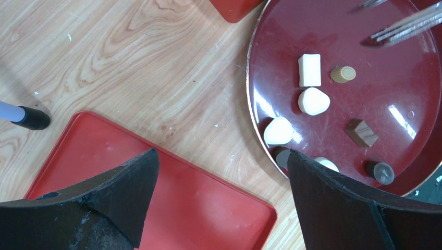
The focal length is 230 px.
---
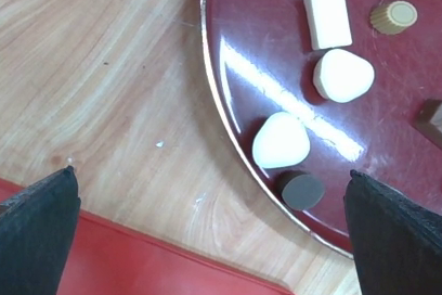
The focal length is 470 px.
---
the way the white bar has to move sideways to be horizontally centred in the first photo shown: right.
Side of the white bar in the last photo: right.
